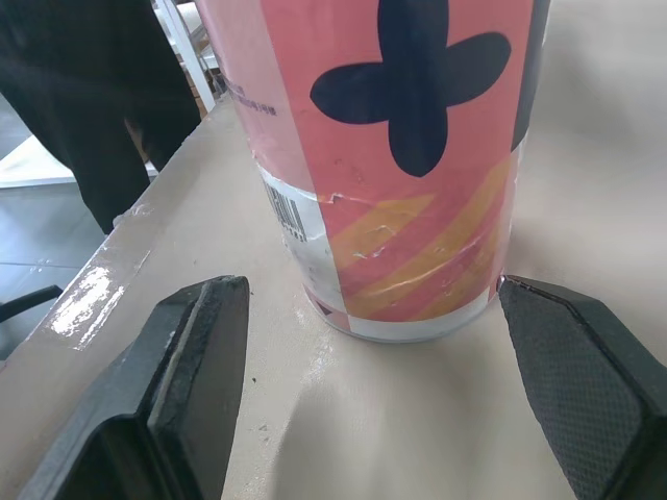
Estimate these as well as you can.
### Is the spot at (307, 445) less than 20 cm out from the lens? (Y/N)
Y

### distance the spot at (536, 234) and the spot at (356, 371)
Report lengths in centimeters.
7.0

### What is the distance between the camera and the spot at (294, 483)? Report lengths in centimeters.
9.1

